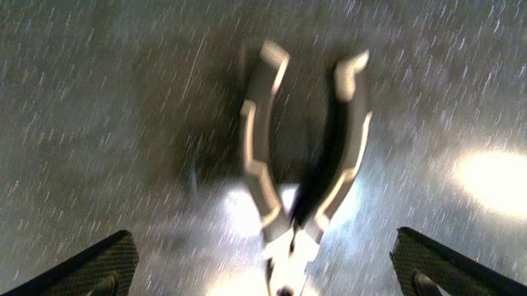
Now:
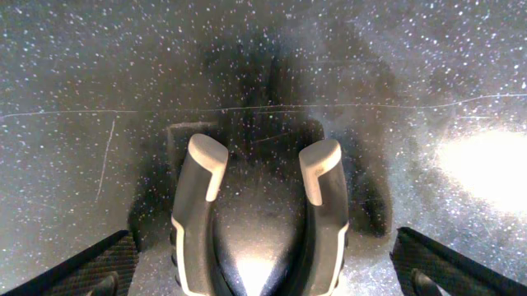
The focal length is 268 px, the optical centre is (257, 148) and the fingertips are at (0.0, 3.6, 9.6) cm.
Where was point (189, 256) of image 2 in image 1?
[257, 128]
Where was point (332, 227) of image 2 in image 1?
[361, 110]
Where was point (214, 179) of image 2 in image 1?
[280, 71]
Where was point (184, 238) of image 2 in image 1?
[255, 113]
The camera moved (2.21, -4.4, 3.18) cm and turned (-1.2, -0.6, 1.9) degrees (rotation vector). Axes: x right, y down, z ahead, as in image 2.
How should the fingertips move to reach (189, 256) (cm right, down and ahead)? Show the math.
Match in image 1: (257, 128)
Lens distortion: small
Without the rotation = (257, 128) rotated by (1.2, 0.6, -1.9) degrees = (259, 122)
Disparity in y = 122 − 256 = -134 px
Pixels from centre = 122 − 148 = -26 px
Depth = (focal length × move down − pixels from centre × move ahead) ÷ disparity = (268 × (-4.4) − (-26) × 3.18) ÷ (-134) = (-1179.2 − (-82.68)) ÷ (-134) = -1096.52 ÷ (-134) = 8.2 cm
Right of the camera = (x − centre x) × depth ÷ focal length = (189 − 257) × 8.2 ÷ 268 = -2.1 cm
Down from the camera = (y − centre y) × depth ÷ focal length = (256 − 148) × 8.2 ÷ 268 = 3.3 cm
Offset = (right, down, depth) − fingertips = (-2.1, 3.3, 8.2) − (0.0, 3.6, 9.6) = (-2.1, -0.3, -1.4) cm
Between the fingers? maybe
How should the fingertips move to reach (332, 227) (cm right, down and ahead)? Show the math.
Match in image 1: (361, 110)
Lens distortion: small
Without the rotation = (361, 110) rotated by (1.2, 0.6, -1.9) degrees = (363, 101)
Disparity in y = 101 − 227 = -126 px
Pixels from centre = 101 − 148 = -47 px
Depth = (focal length × move down − pixels from centre × move ahead) ÷ disparity = (268 × (-4.4) − (-47) × 3.18) ÷ (-126) = (-1179.2 − (-149.46)) ÷ (-126) = -1029.74 ÷ (-126) = 8.2 cm
Right of the camera = (x − centre x) × depth ÷ focal length = (332 − 257) × 8.2 ÷ 268 = 2.3 cm
Down from the camera = (y − centre y) × depth ÷ focal length = (227 − 148) × 8.2 ÷ 268 = 2.4 cm
Offset = (right, down, depth) − fingertips = (2.3, 2.4, 8.2) − (0.0, 3.6, 9.6) = (2.3, -1.2, -1.4) cm
Between the fingers? maybe
